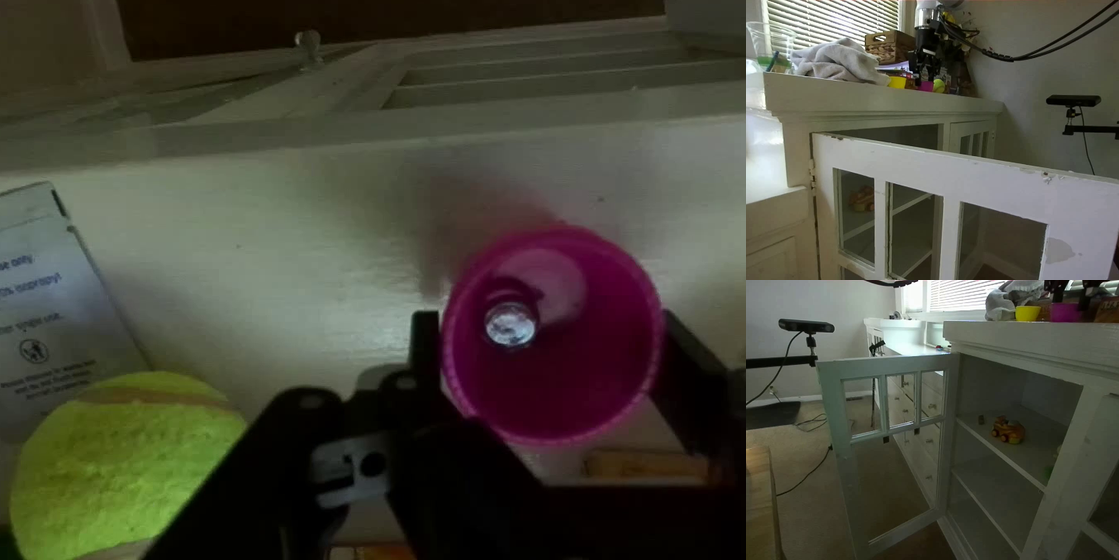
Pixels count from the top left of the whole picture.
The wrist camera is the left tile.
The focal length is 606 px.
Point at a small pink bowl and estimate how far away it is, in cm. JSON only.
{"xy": [561, 362], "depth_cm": 17.0}
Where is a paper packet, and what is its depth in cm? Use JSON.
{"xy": [26, 294], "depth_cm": 18.1}
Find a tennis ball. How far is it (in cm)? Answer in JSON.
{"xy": [125, 461], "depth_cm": 14.9}
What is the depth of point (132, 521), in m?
0.146
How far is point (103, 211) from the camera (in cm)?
17.4
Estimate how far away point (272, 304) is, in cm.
18.5
